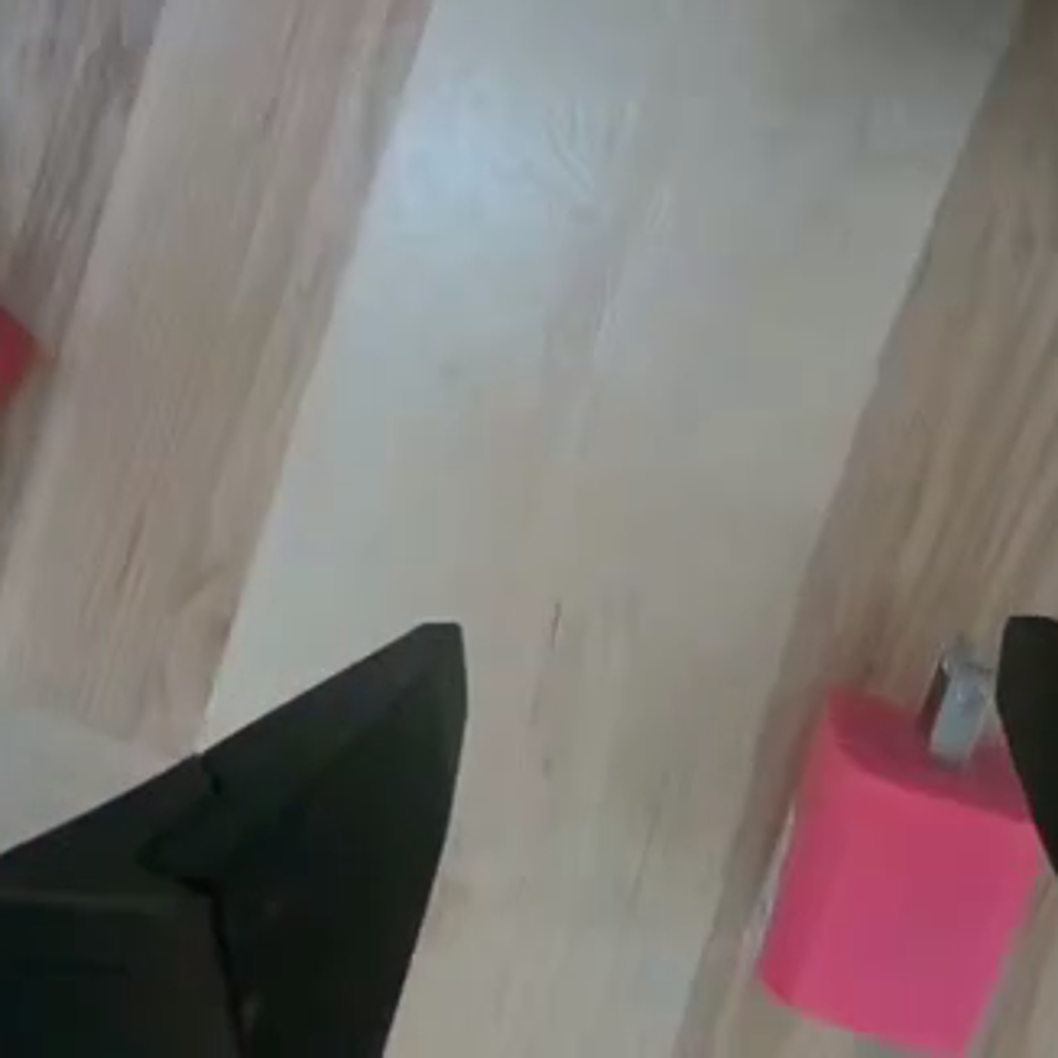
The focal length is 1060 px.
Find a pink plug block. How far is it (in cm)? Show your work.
Position in the image: (916, 848)
Edges: (792, 840), (1022, 921)
Apparent size = √((1022 − 792)² + (921 − 840)²) = 244 px
Actual size ≈ 3.6 cm
Depth = focal length × actual size / apparent size = 1060 × 3.6 / 244 = 15.6 cm
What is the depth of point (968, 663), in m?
0.17
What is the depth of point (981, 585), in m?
0.18
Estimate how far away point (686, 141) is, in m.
0.17
